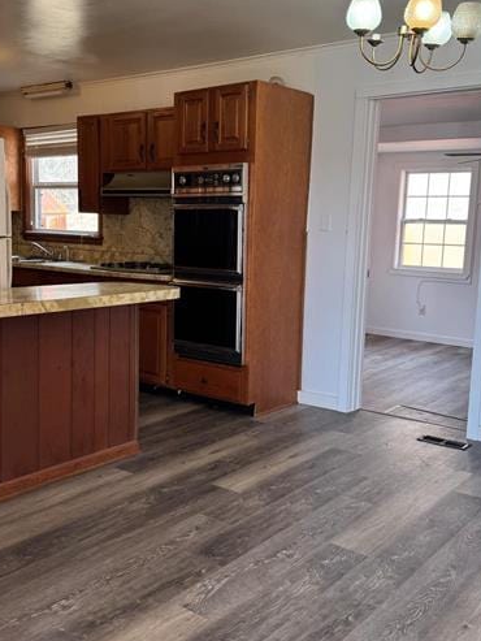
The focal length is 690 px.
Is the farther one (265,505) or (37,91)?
(37,91)

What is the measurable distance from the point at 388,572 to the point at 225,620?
2.41ft

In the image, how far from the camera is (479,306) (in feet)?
14.1

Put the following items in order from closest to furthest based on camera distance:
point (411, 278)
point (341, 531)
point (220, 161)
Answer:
point (341, 531) → point (220, 161) → point (411, 278)

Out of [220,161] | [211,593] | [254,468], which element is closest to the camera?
[211,593]

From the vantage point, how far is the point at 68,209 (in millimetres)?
6558

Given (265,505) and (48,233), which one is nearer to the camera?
(265,505)

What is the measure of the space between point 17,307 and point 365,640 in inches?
70.9

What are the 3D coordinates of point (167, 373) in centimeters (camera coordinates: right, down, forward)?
(-54, 39, 502)

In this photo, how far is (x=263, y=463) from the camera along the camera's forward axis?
3.83 meters

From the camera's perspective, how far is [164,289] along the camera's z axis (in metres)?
3.54

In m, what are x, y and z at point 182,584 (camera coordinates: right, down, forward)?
(-0.22, 0.98, 2.55)

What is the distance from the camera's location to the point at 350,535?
3028 millimetres

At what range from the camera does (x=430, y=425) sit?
15.5 ft

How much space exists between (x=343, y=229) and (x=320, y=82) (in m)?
1.03

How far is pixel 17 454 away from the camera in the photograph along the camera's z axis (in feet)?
10.7

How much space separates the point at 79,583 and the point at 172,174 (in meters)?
3.19

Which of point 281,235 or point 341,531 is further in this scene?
point 281,235

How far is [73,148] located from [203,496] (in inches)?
162

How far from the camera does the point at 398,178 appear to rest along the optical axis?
8.08m

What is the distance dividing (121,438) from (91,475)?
0.32m

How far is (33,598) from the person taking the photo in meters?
2.40

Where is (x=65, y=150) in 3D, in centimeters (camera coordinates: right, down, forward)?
(-166, -162, 640)
